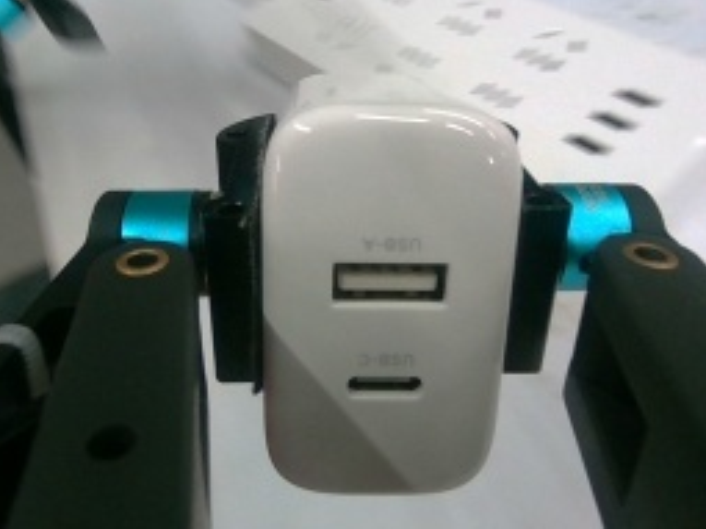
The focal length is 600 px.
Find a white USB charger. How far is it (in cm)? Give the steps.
Location: (391, 292)
Edge pixels: (264, 283), (510, 283)
Size in pixels = 510 - 264 = 246 px
Physical size ~ 3.4 cm
Depth = focal length * physical size / size in pixels = 600 * 3.4 / 246 = 8.3 cm
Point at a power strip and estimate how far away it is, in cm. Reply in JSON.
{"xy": [516, 59], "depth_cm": 23.8}
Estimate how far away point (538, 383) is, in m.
0.186
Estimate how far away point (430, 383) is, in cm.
8.6
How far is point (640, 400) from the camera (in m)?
0.063
